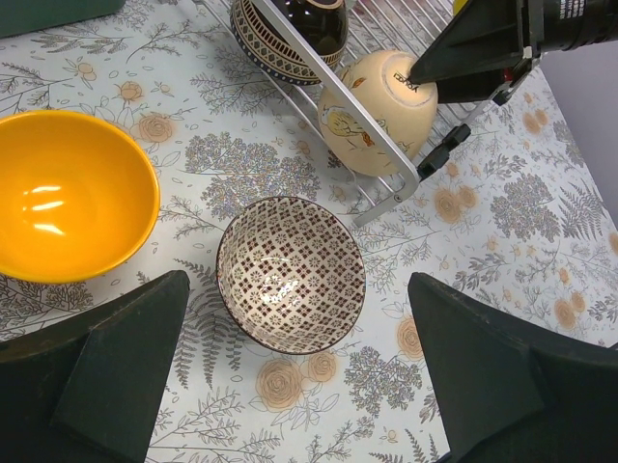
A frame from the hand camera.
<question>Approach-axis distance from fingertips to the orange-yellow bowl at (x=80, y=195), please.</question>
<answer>0.105 m</answer>
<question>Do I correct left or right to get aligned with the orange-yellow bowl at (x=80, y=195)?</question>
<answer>left</answer>
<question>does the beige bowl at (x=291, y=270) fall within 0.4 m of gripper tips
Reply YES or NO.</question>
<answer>YES</answer>
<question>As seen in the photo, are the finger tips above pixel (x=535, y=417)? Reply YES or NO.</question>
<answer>YES</answer>
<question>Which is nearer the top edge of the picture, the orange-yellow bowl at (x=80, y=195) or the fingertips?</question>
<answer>the orange-yellow bowl at (x=80, y=195)</answer>
